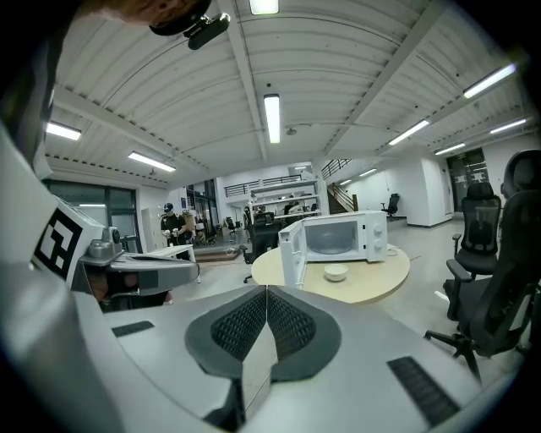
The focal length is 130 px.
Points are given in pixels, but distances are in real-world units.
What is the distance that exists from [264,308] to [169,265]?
0.366 feet

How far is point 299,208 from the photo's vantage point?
352.1cm

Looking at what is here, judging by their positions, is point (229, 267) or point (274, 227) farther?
point (229, 267)

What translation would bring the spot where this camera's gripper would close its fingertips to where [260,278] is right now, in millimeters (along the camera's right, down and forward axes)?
(-31, 243, 525)

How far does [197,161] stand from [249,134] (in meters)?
1.809

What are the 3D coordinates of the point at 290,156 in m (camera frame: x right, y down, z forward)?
(0.693, -2.049, 3.685)

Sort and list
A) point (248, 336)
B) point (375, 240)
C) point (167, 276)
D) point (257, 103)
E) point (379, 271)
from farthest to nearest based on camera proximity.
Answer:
point (257, 103), point (375, 240), point (379, 271), point (167, 276), point (248, 336)

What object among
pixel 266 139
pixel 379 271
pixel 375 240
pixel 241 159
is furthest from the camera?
pixel 241 159

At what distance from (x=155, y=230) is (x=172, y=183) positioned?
1859mm

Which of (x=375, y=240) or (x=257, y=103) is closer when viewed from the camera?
(x=375, y=240)

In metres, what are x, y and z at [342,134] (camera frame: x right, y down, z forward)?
(1.791, -2.085, 2.456)

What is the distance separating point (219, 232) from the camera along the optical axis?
522.0 cm

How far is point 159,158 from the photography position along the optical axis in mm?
2302

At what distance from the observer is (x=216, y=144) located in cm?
260.8

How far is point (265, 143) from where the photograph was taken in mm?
2784

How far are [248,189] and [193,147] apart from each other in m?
1.715

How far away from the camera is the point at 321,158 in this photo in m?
3.621

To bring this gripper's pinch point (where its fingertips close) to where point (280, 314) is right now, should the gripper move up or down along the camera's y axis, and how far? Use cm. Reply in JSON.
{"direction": "down", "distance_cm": 1.8}

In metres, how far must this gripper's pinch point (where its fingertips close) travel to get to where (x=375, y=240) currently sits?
0.665

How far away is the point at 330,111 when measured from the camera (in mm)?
1880

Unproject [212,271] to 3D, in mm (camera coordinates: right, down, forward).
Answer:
(-1356, 1206, 2868)

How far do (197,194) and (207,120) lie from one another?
365.1cm

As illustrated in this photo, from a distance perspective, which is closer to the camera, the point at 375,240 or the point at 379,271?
the point at 379,271

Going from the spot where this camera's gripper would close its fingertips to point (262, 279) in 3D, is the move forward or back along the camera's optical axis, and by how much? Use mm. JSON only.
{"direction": "forward", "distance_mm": 512}

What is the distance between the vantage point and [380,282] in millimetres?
373

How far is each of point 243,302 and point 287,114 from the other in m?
2.852

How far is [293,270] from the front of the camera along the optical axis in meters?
0.376
